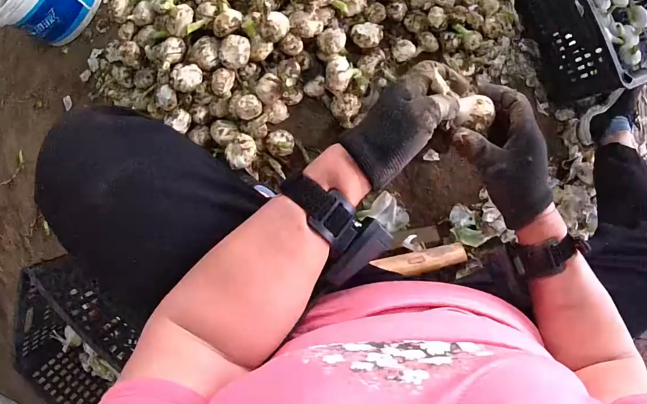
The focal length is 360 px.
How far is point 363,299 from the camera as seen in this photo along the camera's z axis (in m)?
0.311

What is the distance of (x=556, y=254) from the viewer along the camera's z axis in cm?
28.2

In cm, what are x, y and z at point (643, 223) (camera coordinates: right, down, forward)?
(43.5, 4.5, 34.6)

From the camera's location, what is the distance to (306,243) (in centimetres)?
27.5

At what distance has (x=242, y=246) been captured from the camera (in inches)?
10.36

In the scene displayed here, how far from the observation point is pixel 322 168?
0.924 ft

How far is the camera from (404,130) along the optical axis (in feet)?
0.885

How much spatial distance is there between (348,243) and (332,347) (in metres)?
0.105

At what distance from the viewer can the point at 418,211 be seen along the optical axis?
656mm

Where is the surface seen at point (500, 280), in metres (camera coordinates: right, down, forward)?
(0.183, 0.088, 0.339)

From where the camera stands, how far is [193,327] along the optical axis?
0.825ft

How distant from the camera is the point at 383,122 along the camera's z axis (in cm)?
27.5

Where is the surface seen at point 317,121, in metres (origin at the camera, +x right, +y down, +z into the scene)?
(-0.013, -0.139, 0.613)

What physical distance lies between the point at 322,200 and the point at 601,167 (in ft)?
1.966
